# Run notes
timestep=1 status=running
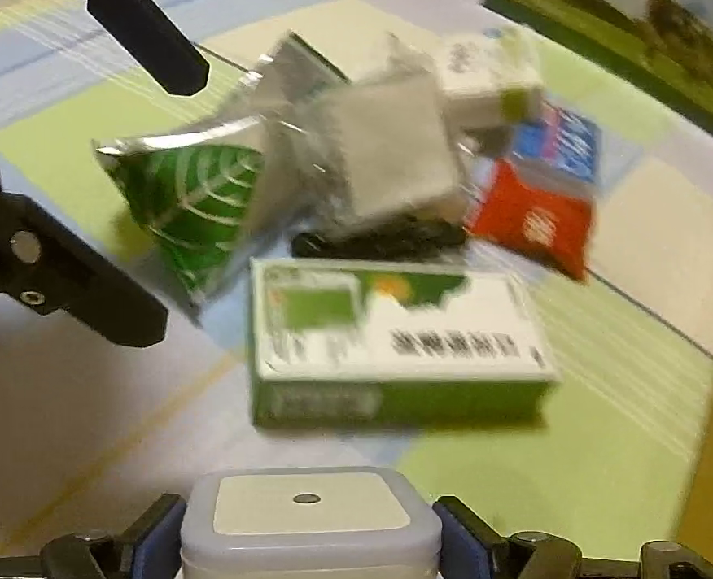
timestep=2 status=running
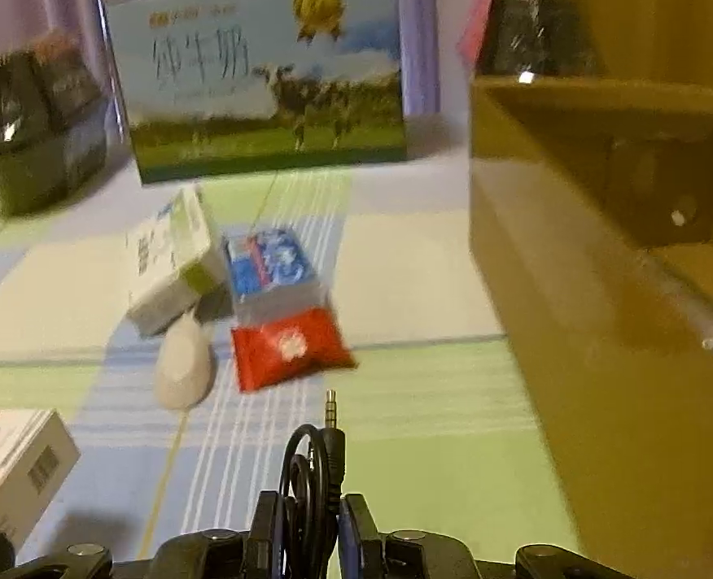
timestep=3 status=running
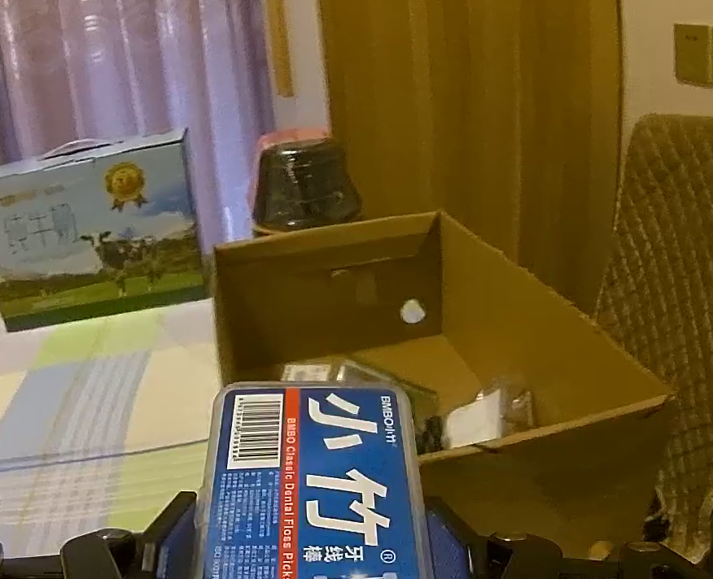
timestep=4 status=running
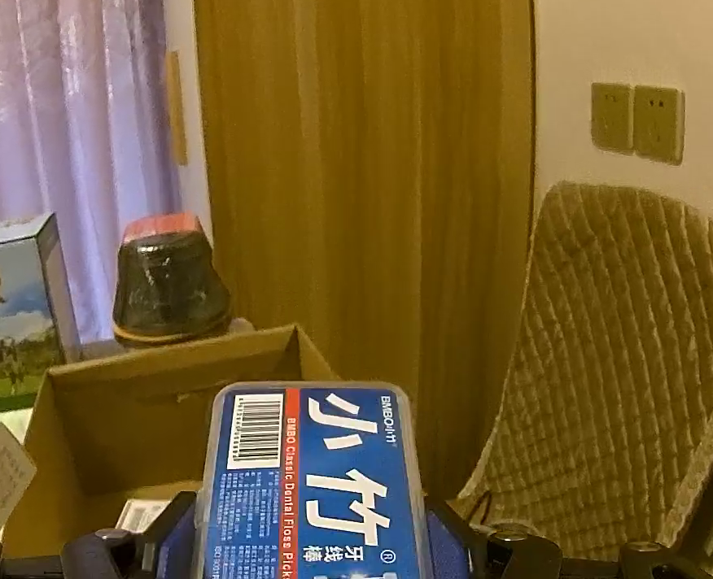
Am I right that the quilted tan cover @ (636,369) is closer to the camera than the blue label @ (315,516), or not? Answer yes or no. No
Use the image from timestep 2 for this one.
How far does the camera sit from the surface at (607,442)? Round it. Roughly 20 cm
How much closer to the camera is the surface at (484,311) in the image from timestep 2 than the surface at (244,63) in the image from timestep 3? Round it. 112 cm
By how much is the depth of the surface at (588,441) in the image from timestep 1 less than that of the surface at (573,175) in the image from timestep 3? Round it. 73 cm
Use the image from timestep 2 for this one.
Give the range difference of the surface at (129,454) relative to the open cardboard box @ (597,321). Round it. Roughly 9 cm
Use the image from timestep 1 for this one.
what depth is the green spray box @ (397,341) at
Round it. Roughly 21 cm
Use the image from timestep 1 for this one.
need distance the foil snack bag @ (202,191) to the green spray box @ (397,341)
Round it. Roughly 10 cm
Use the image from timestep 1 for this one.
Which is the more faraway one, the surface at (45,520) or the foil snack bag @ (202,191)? The foil snack bag @ (202,191)
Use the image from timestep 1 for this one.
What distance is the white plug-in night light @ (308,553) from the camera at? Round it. Roughly 10 cm
